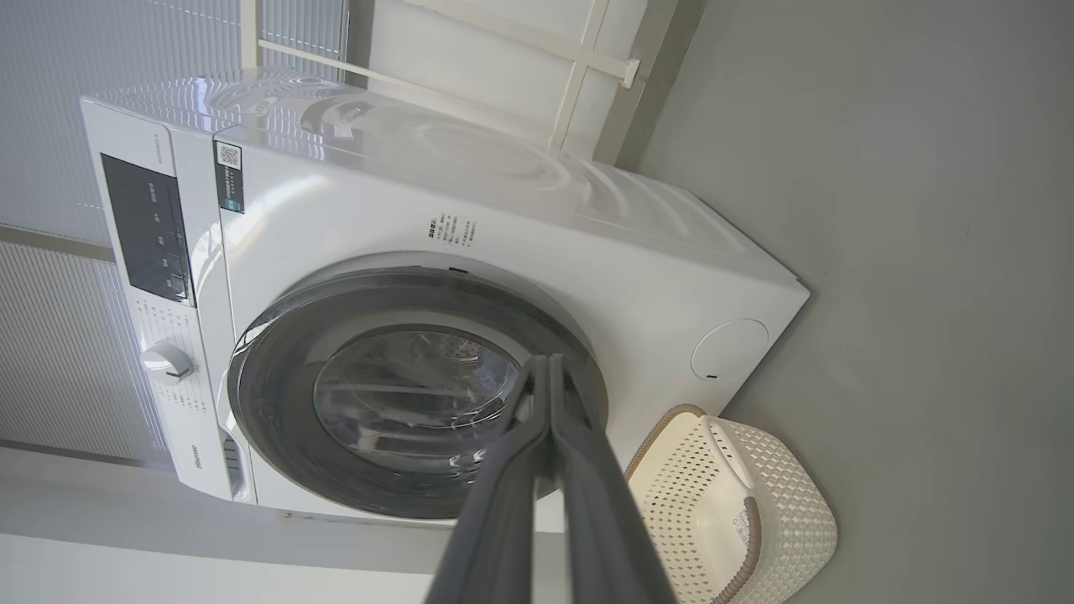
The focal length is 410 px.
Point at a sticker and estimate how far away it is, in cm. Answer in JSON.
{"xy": [229, 153], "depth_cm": 34.3}
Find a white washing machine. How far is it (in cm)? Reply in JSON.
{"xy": [367, 250], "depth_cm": 40.4}
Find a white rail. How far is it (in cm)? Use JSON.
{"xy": [576, 51], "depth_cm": 100.2}
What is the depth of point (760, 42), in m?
0.701
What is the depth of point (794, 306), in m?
0.503
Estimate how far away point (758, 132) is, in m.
0.672
